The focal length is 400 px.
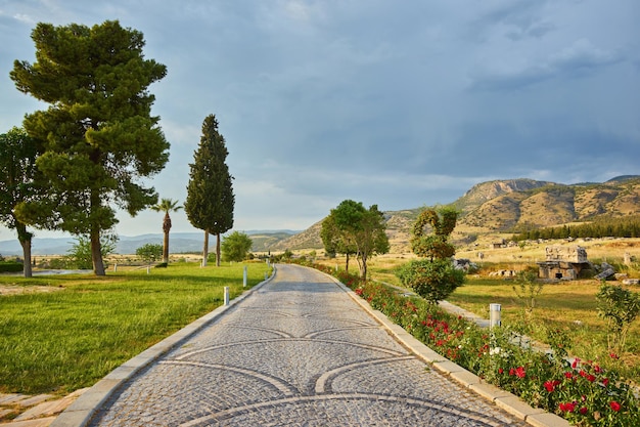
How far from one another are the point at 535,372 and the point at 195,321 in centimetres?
848

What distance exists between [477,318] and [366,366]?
259 inches

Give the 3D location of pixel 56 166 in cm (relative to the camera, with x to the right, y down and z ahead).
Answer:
(-1383, -247, 2091)

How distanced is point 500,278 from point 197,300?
22.8 metres

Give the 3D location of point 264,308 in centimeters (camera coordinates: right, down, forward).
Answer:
(-191, 325, 1361)

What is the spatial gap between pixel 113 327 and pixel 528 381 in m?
8.82

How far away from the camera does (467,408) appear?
15.3 feet

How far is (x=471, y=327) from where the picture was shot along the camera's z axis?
26.3ft

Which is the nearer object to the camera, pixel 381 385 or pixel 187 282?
pixel 381 385

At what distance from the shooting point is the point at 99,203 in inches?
957

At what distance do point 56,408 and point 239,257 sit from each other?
63.4m

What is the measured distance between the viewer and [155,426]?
407 centimetres

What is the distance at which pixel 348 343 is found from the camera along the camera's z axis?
8.15m

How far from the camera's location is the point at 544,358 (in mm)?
5277

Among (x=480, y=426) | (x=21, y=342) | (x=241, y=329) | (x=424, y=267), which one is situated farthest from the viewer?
(x=424, y=267)

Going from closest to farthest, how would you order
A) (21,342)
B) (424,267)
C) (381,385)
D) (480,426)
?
(480,426), (381,385), (21,342), (424,267)

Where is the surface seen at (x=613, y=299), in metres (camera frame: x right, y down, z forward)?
(5.40, 1.58, 7.32)

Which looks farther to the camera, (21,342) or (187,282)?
(187,282)

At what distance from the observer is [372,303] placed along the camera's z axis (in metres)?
14.0

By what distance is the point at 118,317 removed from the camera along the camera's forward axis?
10812 millimetres

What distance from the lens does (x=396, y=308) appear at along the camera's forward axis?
11.7 metres

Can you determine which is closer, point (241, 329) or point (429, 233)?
point (241, 329)

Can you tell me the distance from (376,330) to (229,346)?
149 inches
